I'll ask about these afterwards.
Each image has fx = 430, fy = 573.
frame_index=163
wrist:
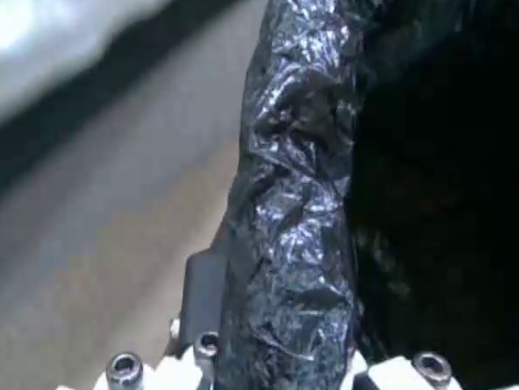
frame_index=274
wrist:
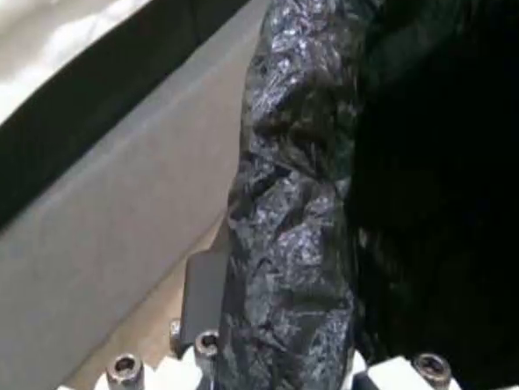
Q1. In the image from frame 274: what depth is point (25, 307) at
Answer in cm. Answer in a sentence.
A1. The z-distance from the camera to point (25, 307) is 39.3 centimeters.

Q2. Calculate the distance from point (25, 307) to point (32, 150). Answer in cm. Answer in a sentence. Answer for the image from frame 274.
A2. Point (32, 150) lies at a distance from point (25, 307) of about 11.8 centimeters.

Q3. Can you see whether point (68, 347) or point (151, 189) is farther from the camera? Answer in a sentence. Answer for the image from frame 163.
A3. As for point (68, 347) and point (151, 189), the farther away is point (151, 189).

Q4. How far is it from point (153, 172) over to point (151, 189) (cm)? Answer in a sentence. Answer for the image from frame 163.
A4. The distance from point (153, 172) to point (151, 189) is 2.1 centimeters.

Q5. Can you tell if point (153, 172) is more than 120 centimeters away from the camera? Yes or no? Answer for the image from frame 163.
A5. no

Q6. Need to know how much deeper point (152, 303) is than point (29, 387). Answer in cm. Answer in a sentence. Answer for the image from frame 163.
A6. Relative to point (29, 387), point (152, 303) is further back by 8.7 centimeters.

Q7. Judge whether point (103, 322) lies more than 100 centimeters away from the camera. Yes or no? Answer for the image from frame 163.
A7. no

